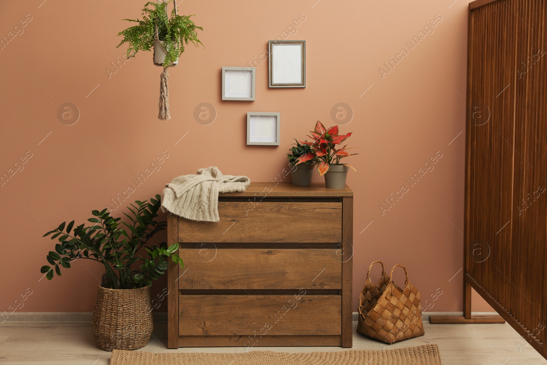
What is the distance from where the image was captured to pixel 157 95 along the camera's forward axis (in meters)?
2.37

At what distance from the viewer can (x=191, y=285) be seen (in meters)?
2.04

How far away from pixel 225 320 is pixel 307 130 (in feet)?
3.77

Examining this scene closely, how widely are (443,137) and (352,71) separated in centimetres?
67

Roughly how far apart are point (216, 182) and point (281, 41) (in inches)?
36.8

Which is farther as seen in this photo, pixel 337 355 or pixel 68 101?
pixel 68 101

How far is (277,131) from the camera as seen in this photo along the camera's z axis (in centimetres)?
237

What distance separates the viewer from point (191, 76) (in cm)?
235

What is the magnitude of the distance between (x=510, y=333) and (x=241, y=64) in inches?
84.7

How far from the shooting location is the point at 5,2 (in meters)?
2.32

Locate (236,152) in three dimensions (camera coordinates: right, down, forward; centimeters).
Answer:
(-22, -18, 239)

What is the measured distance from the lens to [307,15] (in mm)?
2336

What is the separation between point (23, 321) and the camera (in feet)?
7.95

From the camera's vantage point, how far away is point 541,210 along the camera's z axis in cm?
163

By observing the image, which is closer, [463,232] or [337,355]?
[337,355]

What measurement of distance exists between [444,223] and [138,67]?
2032mm

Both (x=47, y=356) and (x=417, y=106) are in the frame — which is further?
(x=417, y=106)

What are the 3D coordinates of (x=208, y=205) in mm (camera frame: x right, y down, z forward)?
(-320, 112, 1977)

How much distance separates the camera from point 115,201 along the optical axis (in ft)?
7.89

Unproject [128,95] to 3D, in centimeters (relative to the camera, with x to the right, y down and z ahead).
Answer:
(-85, -51, 236)

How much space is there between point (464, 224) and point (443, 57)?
99 cm
